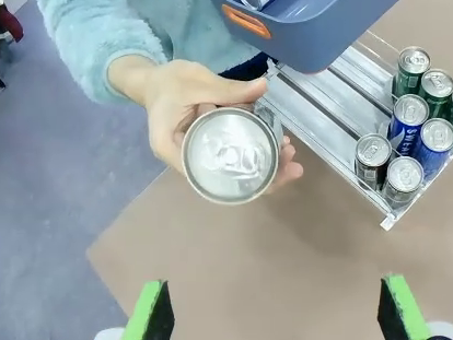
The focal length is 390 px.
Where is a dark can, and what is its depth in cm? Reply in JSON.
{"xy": [373, 151], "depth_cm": 54.7}
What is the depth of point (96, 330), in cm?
150.0
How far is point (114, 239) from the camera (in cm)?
70.2
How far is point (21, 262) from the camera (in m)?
1.680
